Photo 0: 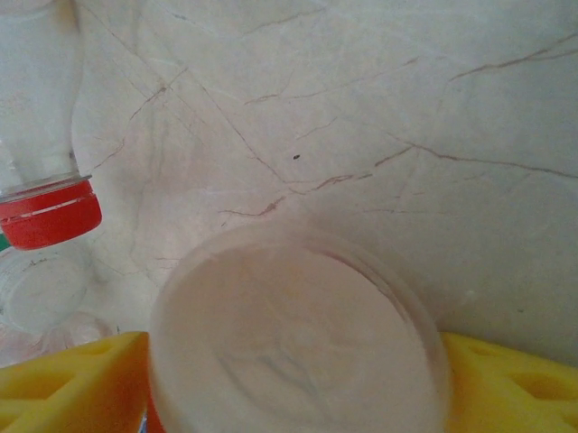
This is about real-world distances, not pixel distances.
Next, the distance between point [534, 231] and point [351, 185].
40 millimetres
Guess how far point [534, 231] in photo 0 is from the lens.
69 millimetres
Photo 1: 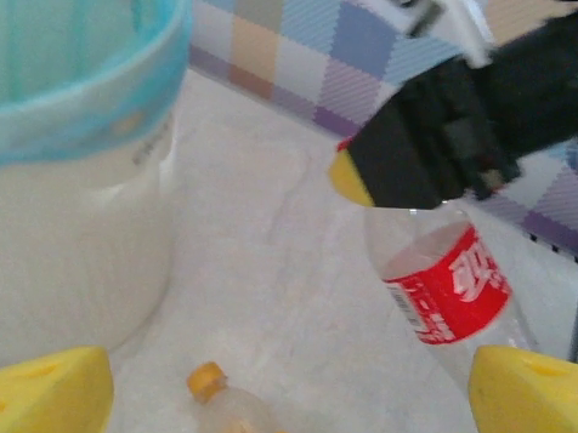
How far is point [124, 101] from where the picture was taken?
237 millimetres
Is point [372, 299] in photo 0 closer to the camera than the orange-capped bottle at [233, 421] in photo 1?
yes
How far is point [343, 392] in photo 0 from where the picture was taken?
76 millimetres
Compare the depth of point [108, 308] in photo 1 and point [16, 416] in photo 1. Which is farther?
point [108, 308] in photo 1
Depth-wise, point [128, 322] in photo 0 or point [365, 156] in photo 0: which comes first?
point [365, 156] in photo 0
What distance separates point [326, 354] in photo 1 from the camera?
473 millimetres
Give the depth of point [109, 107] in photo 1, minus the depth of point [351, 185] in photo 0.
143 millimetres
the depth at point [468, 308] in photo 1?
263 millimetres
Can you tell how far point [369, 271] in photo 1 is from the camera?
544 millimetres
